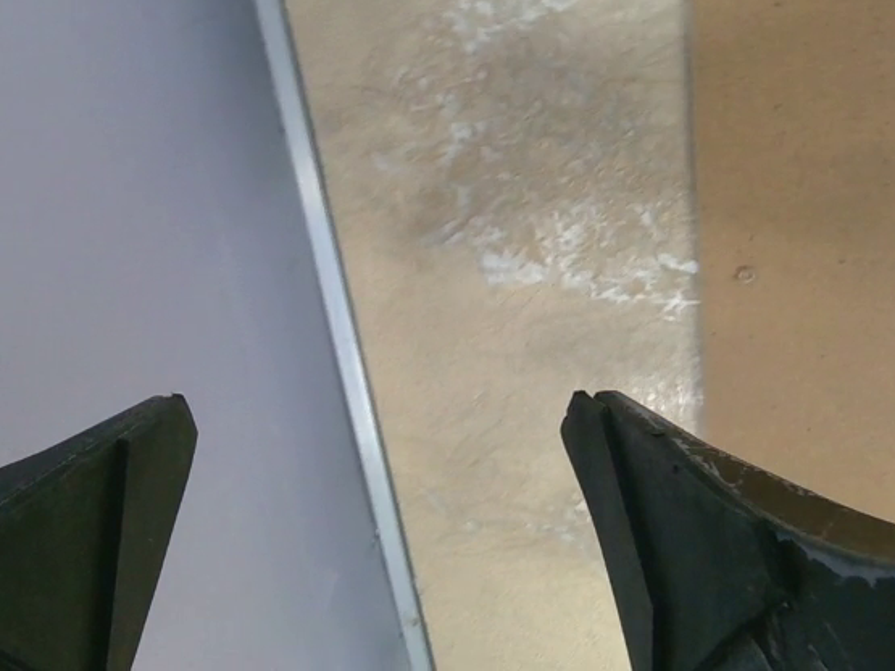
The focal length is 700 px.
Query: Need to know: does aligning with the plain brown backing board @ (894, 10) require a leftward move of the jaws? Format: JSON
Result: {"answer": false}
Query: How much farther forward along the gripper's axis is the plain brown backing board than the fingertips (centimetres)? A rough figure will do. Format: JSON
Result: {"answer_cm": 8}
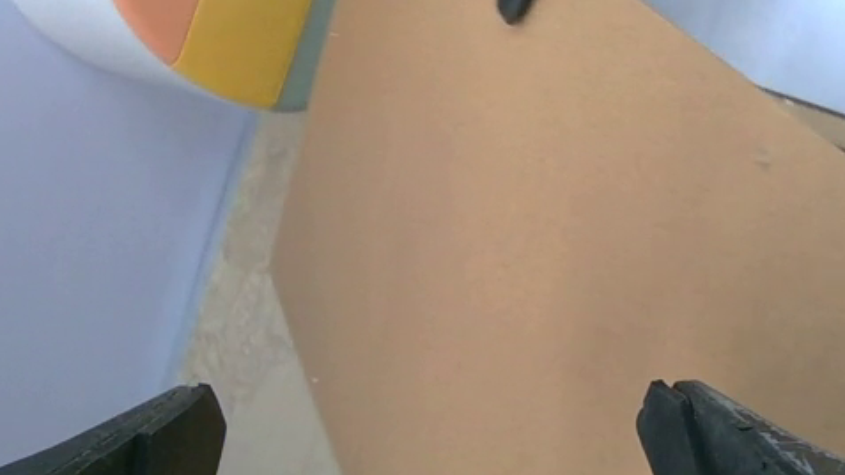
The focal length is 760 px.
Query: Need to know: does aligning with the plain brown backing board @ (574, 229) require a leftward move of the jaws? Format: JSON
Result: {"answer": false}
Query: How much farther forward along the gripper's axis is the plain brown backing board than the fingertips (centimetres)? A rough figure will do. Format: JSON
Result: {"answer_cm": 10}
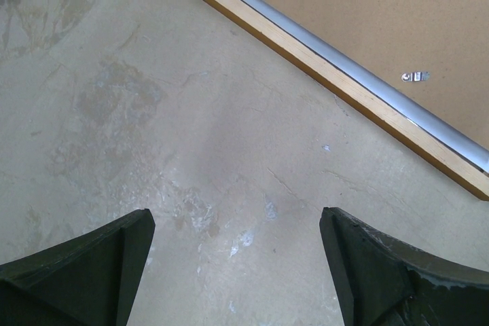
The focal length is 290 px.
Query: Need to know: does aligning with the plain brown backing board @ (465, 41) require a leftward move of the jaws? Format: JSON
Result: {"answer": false}
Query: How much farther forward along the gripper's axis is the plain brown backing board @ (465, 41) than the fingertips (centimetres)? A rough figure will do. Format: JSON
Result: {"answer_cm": 21}
